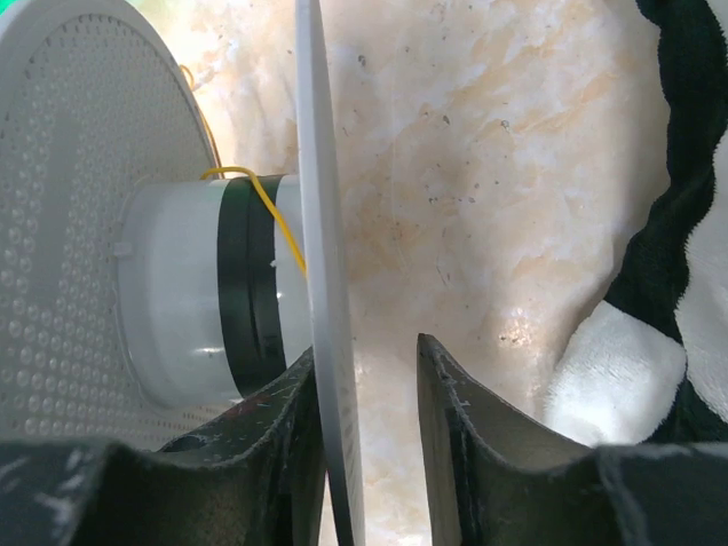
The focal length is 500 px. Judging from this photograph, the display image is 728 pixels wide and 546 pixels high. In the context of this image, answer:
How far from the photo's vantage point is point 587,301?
9.32 inches

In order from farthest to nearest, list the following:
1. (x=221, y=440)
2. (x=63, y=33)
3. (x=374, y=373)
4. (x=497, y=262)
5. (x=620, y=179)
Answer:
(x=374, y=373) > (x=497, y=262) > (x=620, y=179) > (x=63, y=33) > (x=221, y=440)

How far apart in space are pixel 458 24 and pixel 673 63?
0.101 m

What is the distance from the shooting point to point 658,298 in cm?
18.8

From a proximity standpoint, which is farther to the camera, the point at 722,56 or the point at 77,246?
the point at 722,56

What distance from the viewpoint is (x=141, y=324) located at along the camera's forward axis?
0.479ft

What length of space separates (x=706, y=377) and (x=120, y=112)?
19.2cm

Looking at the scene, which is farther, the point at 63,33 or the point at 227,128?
the point at 227,128

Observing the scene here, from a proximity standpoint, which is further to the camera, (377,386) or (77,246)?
(377,386)

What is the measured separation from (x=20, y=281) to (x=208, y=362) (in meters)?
0.055

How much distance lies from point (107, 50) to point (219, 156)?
16.9 centimetres

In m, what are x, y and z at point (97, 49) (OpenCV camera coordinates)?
(-0.071, -0.060, 0.136)

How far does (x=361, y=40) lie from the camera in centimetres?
26.1

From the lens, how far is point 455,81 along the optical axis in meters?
0.245

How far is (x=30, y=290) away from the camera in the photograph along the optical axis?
11.4 cm

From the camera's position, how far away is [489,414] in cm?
8.6

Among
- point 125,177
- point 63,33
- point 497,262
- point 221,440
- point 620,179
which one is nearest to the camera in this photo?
point 221,440

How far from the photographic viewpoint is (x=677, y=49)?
0.176 metres

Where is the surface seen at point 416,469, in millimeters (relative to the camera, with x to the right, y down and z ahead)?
(31, 117, 291)

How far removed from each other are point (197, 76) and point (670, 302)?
282 millimetres

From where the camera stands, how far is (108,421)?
0.448ft

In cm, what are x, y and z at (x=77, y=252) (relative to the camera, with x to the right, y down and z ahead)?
(-7.2, -0.5, 12.8)

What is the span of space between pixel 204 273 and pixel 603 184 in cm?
18.2
